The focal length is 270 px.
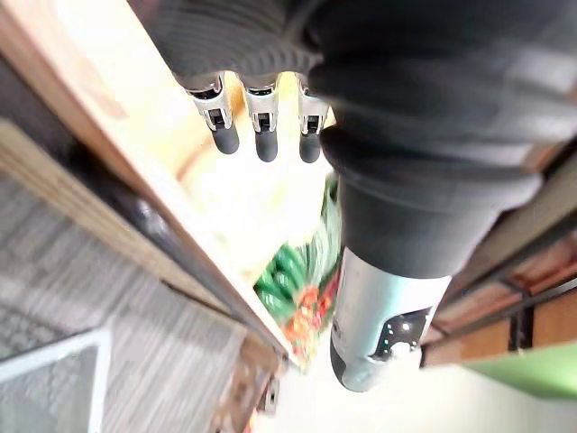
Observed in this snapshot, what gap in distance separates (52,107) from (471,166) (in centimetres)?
14.1

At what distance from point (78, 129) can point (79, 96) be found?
0.082ft

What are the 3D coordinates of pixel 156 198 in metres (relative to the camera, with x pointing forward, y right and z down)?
(0.135, -0.070, -0.012)

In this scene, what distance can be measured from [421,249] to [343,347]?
6.1 cm

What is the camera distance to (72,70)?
3.48 inches

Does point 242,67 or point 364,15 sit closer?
point 364,15

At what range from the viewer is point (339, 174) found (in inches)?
2.63

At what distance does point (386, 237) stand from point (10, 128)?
0.155m

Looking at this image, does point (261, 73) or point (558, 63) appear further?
point (261, 73)

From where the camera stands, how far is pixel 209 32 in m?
0.067

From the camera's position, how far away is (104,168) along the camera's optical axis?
0.133m

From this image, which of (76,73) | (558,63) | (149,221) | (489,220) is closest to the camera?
(558,63)

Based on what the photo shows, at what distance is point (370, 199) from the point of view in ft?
0.211

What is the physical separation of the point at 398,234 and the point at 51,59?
4.48 inches

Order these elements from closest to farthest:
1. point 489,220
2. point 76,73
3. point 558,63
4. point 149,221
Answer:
point 558,63, point 489,220, point 76,73, point 149,221

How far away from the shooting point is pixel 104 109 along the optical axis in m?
0.101

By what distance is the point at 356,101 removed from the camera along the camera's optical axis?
5.0 cm

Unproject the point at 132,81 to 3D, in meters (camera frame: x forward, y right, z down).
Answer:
(0.159, -0.096, -0.083)

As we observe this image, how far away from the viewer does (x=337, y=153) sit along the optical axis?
0.209 feet

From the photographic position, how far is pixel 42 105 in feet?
0.349

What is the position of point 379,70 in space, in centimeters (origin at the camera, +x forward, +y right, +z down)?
(4.4, 1.3, -2.5)

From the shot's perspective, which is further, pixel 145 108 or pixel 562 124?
pixel 145 108
